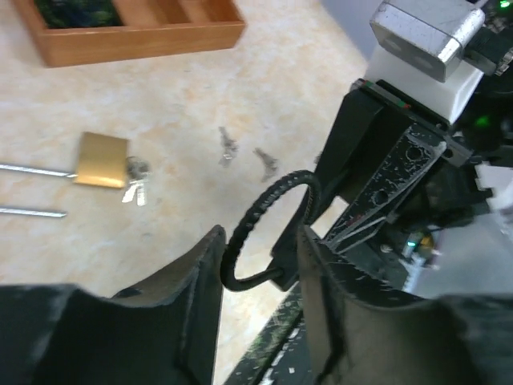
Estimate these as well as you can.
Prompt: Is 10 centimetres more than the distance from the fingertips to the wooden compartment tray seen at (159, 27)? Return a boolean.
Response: false

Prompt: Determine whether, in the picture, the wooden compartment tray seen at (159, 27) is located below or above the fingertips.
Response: above

